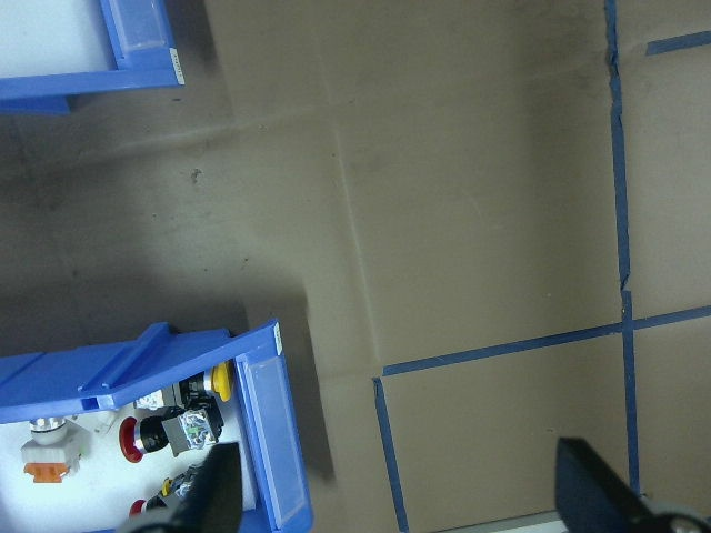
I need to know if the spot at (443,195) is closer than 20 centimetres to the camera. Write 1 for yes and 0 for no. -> 0
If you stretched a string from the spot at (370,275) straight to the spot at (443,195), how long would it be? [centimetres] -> 9.5 centimetres
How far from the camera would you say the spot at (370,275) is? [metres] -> 0.457 metres
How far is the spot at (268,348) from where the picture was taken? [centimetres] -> 40.6 centimetres
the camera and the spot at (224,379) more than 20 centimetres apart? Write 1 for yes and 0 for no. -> 1
